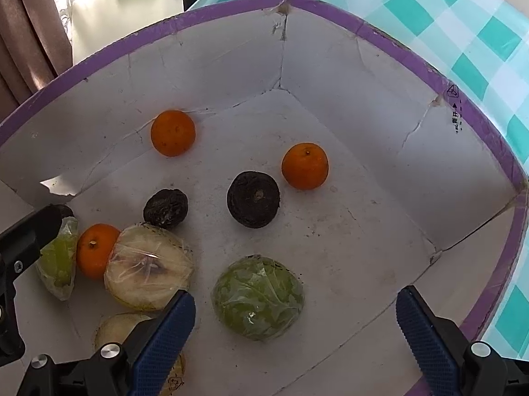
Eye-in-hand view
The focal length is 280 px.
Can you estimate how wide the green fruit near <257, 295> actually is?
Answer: 0.056 meters
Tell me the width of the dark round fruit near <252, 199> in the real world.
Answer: 0.040 meters
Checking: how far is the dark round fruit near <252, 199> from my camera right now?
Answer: 0.205 meters
